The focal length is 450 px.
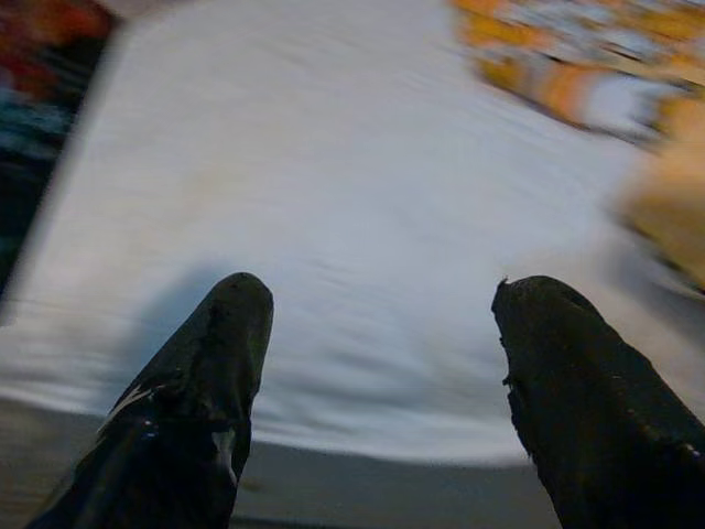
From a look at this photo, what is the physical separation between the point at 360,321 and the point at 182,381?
1.040 ft

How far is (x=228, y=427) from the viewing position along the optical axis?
68mm

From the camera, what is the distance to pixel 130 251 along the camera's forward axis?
16.96 inches

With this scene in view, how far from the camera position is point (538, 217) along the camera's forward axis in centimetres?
43.2

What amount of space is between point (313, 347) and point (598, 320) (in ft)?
1.02

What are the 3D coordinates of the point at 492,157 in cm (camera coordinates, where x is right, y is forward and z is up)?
(16.2, 51.3, 11.9)

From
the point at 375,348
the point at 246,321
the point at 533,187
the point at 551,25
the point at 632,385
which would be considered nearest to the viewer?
the point at 632,385

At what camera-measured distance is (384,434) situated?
14.50 inches

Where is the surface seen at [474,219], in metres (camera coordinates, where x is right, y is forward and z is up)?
(0.119, 0.437, 0.040)

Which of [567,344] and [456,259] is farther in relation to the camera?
[456,259]

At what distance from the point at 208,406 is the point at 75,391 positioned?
1.339ft

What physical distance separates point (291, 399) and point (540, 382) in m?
0.32

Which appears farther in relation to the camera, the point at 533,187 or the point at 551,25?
the point at 551,25

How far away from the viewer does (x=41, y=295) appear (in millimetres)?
408

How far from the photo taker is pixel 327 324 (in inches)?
14.89

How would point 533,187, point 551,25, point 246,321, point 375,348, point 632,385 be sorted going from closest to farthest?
point 632,385
point 246,321
point 375,348
point 533,187
point 551,25

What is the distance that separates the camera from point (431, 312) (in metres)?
0.37

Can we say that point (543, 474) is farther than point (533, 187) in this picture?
No

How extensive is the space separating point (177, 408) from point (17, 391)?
44.8cm

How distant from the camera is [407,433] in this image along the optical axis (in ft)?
1.20

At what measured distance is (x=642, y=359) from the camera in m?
0.07

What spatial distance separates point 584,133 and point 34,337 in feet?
2.02

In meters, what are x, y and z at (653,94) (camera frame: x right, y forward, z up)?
(0.350, 0.515, 0.193)
